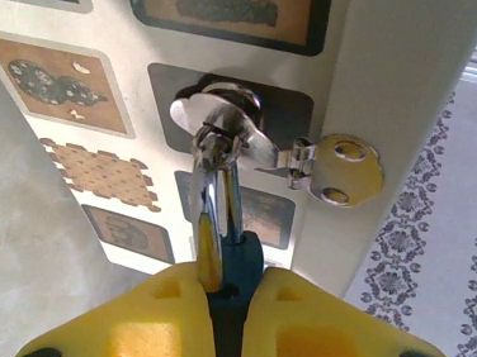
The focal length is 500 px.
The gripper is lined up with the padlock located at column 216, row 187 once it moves 2 mm left and 25 mm up.
